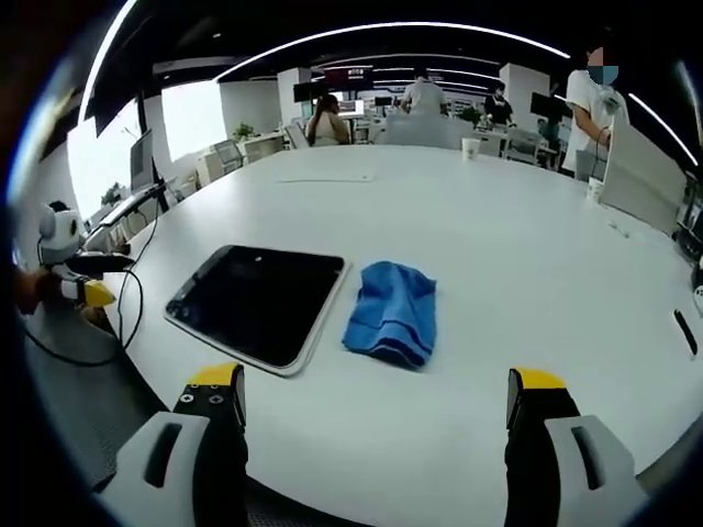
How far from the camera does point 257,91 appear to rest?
3479 mm

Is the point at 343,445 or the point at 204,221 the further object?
the point at 204,221

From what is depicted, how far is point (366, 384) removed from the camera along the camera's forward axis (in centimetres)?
16.4

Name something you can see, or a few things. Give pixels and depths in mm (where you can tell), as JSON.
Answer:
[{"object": "mirror", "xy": [258, 304]}, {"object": "blue cleaning cloth", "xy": [391, 312], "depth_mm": 194}, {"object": "table", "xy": [494, 243], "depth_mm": 304}]

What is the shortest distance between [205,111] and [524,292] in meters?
4.865

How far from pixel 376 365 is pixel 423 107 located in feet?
8.774

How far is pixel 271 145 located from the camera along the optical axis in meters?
2.961

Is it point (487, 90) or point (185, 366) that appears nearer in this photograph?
point (185, 366)

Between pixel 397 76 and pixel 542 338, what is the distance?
16.019 ft

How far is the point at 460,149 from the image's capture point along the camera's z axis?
100.2 cm

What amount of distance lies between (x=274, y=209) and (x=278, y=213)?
0.030m

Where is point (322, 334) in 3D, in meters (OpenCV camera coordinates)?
(-0.038, 0.061, 0.201)

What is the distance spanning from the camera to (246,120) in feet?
11.583

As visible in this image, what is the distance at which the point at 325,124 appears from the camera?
68.24 inches

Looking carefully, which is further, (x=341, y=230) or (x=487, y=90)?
(x=487, y=90)

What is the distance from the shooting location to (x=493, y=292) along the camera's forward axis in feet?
0.749

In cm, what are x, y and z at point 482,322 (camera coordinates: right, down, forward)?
(11.6, 5.4, 20.0)

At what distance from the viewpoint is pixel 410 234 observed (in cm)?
32.7
